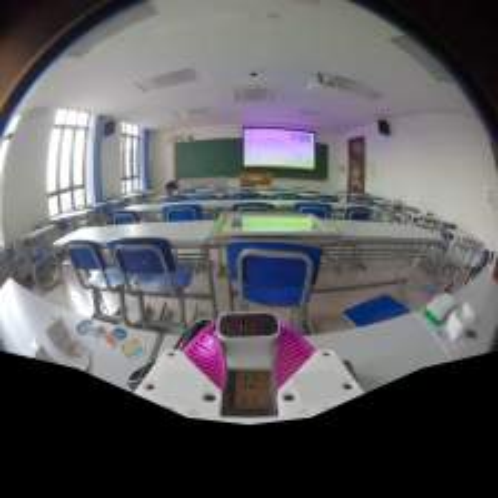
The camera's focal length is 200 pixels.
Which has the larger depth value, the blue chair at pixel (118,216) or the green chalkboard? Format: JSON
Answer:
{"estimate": "green chalkboard"}
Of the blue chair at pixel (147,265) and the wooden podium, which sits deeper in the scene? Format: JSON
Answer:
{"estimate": "wooden podium"}
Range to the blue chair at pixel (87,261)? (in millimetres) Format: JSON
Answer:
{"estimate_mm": 842}
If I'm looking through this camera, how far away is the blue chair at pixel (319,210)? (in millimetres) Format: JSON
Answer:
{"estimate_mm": 1743}
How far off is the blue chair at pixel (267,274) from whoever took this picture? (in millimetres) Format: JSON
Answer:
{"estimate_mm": 804}
